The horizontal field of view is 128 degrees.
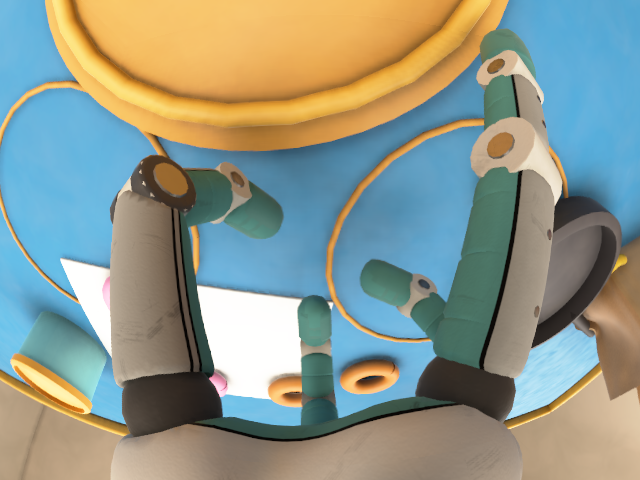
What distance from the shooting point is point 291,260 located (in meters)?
0.174

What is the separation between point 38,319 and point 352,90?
35.9 cm

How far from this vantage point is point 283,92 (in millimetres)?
101

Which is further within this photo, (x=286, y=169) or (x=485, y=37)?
(x=286, y=169)

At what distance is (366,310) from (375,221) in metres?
0.078

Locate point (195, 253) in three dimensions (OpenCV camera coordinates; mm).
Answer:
(-76, 8, 163)

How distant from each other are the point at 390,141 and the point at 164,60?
110 millimetres

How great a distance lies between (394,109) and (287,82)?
45 mm

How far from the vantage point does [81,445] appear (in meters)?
1.351

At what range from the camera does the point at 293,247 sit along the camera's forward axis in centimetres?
16.8

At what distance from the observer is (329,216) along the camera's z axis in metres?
0.157

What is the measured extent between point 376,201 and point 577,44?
0.167 m

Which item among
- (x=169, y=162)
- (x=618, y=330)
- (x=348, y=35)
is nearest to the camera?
(x=169, y=162)

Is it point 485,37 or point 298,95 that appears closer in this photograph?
point 485,37

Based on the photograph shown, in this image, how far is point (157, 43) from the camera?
83mm

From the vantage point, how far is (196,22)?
8.0 cm

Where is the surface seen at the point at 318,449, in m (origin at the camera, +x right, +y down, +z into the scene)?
(0.000, 0.030, 0.034)

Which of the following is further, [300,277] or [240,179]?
[300,277]

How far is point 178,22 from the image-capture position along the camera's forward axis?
0.259 feet

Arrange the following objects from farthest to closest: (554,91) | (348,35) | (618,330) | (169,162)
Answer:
(618,330), (554,91), (348,35), (169,162)

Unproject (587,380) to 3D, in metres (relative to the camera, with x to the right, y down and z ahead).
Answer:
(0.733, 0.385, 0.472)

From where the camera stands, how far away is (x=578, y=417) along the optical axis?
1.212m

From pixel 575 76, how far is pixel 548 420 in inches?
107.02
